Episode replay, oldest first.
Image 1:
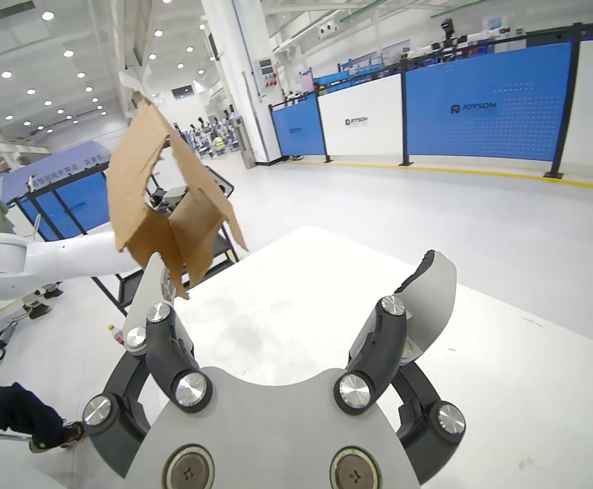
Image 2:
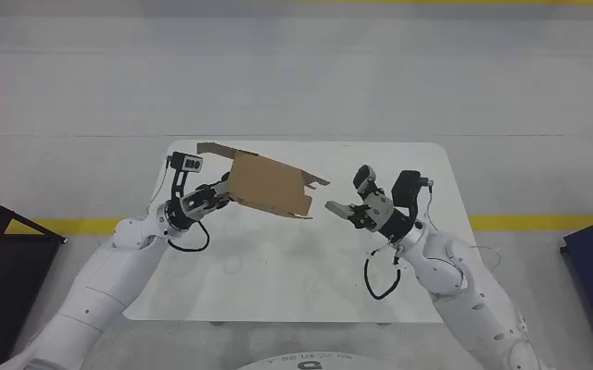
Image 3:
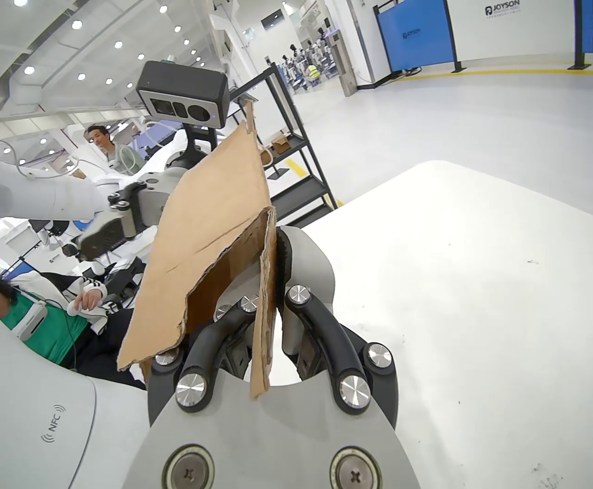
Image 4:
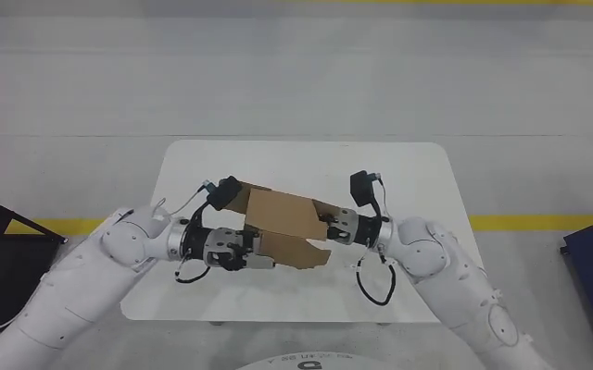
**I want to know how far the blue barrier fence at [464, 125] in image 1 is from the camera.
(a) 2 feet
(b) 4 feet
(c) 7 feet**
(c)

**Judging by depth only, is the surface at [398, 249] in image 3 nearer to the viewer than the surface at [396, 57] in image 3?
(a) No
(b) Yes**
(b)

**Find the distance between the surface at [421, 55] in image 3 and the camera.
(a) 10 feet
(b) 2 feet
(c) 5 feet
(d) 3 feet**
(a)

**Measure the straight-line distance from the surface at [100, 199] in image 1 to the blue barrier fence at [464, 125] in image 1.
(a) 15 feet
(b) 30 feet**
(a)

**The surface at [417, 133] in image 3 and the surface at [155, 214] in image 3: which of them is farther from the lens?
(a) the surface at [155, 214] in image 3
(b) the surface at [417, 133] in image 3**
(b)

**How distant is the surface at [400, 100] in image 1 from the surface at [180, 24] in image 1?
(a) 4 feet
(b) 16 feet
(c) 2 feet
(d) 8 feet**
(b)

